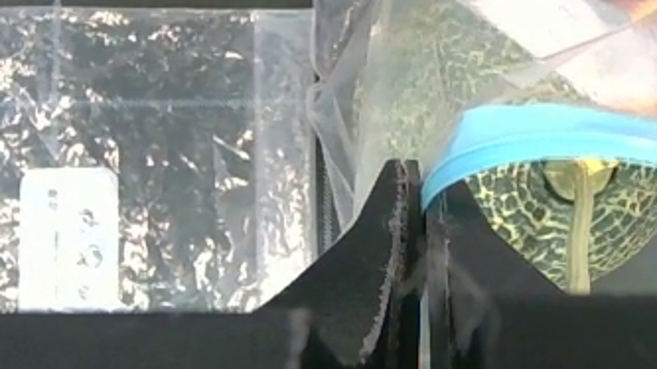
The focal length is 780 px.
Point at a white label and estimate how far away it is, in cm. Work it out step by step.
Location: (70, 206)
Endpoints: (20, 239), (117, 239)
Span in pixels = 117 − 20 = 97 px
Real span ≈ 3.4 cm
Distance from the camera = focal length × real span / span in pixels = 780 × 3.4 / 97 = 27.3 cm
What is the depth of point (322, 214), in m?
0.318
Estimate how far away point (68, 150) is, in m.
0.293
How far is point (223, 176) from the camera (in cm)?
30.8
